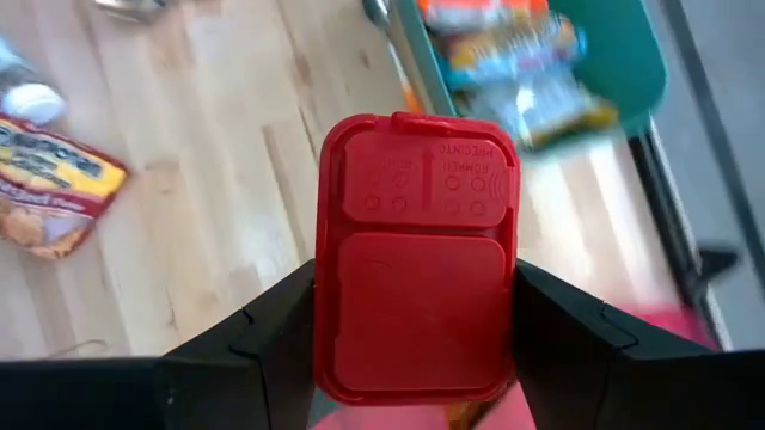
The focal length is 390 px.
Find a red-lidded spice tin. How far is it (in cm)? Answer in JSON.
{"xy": [416, 258], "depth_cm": 8.5}
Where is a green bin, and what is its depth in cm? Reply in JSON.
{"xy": [622, 72], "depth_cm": 37.2}
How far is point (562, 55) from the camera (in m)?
0.36
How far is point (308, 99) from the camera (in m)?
0.41
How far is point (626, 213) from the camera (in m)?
0.45
